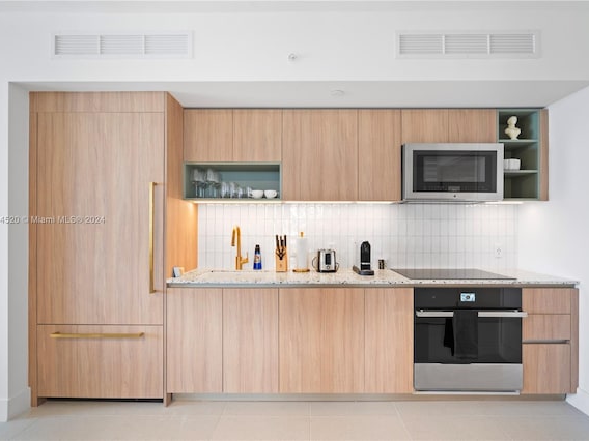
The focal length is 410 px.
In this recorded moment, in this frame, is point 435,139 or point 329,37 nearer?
point 329,37

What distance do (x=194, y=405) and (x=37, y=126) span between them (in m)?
2.14

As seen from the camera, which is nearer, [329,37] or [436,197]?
[329,37]

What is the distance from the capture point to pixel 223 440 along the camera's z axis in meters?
2.38

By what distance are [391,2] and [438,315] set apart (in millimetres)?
1976

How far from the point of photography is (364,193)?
3090 millimetres

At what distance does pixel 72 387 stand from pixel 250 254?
1547 millimetres

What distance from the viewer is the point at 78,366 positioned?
2768 millimetres

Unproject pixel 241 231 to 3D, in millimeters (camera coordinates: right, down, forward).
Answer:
(-446, 91, 3478)

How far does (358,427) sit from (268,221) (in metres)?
1.69

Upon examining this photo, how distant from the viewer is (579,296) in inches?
107

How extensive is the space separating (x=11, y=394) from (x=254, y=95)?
2469mm

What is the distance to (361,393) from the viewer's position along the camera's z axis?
2.83 m

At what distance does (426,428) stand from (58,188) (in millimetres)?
2800

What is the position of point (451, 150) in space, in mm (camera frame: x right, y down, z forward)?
(1135, -505, 2963)

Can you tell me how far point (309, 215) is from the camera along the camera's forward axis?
11.4ft

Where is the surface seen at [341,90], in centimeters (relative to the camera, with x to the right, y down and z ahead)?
(31, -85, 271)

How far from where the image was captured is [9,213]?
8.63 ft

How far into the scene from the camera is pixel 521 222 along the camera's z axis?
3.40 m

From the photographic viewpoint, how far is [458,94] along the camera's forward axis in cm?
279
